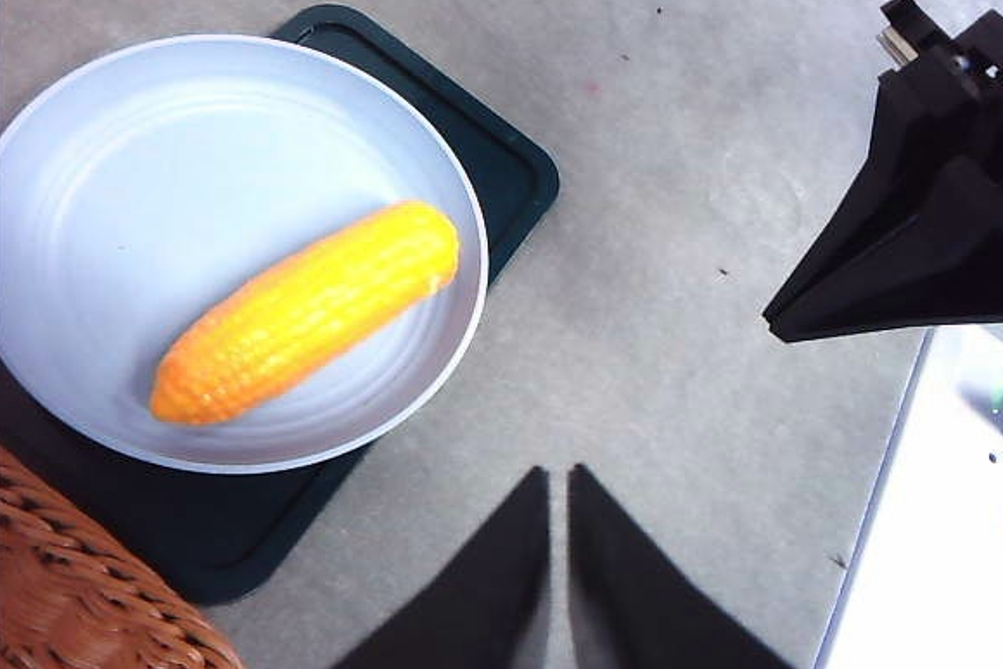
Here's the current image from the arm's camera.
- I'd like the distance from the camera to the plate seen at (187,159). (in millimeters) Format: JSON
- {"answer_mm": 363}
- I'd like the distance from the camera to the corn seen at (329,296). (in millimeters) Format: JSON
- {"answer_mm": 325}
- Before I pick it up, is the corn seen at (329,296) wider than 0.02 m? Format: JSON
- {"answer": true}
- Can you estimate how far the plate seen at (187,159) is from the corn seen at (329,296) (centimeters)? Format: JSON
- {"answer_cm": 10.6}
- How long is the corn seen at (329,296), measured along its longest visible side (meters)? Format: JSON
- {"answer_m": 0.144}
